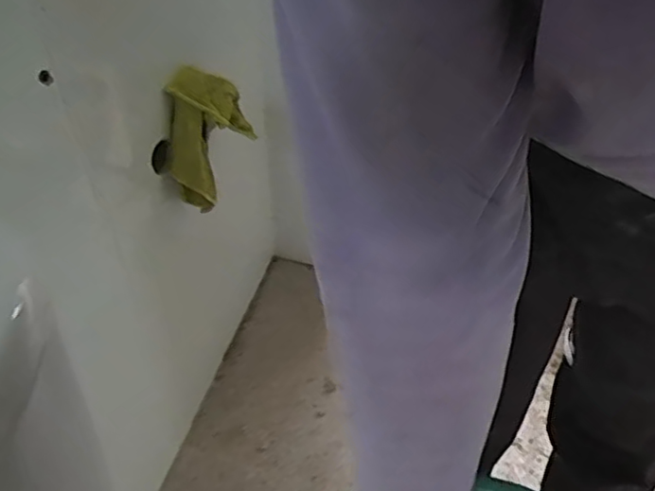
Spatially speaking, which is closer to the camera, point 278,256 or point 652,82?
point 652,82

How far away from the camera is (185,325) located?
112.9 cm

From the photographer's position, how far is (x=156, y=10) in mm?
741

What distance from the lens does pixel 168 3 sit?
0.753 m

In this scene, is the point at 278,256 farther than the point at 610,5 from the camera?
Yes

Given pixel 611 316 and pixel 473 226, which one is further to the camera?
pixel 611 316

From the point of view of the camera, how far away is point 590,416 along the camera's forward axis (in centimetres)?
72.0

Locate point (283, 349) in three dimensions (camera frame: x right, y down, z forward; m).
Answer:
(-0.083, 0.197, 1.167)

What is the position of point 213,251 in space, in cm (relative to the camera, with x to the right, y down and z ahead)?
(-20.9, 1.0, 113.1)

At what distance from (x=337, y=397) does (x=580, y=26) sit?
3.261 feet

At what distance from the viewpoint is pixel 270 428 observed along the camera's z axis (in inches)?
42.23

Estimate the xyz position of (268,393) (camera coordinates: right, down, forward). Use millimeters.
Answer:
(-106, 264, 1109)

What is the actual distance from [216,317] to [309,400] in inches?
9.70

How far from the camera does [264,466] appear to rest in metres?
1.030

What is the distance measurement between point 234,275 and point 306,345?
0.649 feet

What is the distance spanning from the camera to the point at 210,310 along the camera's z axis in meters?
1.183

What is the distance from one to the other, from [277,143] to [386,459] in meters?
0.846

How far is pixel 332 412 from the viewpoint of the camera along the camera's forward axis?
1103mm

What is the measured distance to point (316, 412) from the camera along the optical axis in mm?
1100

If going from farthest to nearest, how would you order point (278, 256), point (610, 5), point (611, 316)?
point (278, 256) > point (611, 316) > point (610, 5)

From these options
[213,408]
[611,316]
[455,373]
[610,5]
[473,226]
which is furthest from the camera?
[213,408]

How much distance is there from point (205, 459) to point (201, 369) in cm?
20.5

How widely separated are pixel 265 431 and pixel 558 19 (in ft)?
3.178
